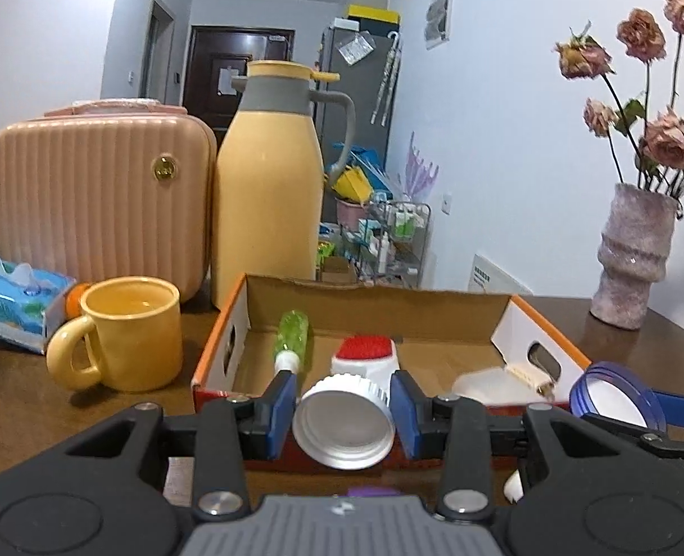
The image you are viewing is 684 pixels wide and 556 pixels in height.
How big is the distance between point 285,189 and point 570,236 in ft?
3.08

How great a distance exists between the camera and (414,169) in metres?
2.39

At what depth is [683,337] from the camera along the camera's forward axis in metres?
0.60

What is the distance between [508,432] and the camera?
95 millimetres

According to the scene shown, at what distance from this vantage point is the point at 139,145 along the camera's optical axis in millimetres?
416

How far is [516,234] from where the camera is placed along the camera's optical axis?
1.36 metres

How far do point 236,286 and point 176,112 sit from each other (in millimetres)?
258

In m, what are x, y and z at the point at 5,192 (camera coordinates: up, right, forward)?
(0.106, -0.417, 0.389)

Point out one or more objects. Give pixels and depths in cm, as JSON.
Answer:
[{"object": "white ridged cap", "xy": [344, 423], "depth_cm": 15.3}, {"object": "yellow thermos jug", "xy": [266, 183], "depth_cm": 46.5}, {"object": "red cardboard box", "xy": [537, 319], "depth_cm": 42.7}, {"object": "yellow mug", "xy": [133, 332], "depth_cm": 31.6}, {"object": "bench", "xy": [9, 407], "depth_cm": 27.1}, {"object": "ribbed pink case", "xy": [98, 194], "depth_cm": 42.1}]

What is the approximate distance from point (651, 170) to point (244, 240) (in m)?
0.61

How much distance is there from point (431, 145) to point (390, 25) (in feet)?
4.36

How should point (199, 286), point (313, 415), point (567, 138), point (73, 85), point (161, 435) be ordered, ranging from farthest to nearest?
point (73, 85) > point (567, 138) > point (199, 286) > point (313, 415) > point (161, 435)

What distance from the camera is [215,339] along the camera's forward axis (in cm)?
30.6

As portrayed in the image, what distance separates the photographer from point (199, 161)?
444mm

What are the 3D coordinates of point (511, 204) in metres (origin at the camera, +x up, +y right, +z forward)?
(0.260, 0.602, 1.395)

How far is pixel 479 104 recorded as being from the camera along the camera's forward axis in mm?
1614

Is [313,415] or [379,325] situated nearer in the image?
[313,415]

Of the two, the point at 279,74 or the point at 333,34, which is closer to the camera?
the point at 279,74
